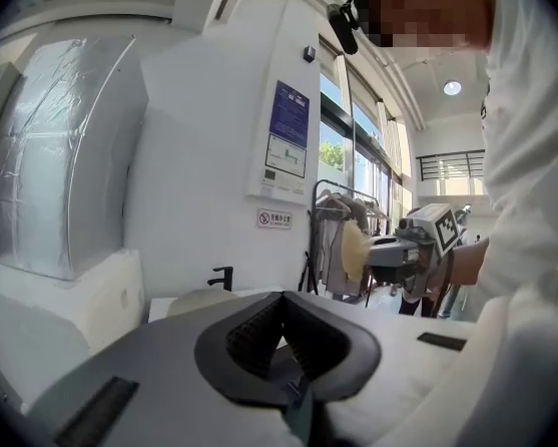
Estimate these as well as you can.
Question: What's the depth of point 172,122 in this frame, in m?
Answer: 0.563 meters

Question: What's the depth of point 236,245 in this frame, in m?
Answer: 0.814 meters

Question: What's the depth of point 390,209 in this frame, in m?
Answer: 2.734 meters

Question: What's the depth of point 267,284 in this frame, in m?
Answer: 0.935 meters

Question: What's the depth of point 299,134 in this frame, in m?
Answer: 0.941 meters

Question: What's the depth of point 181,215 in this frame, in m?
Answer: 0.648 meters

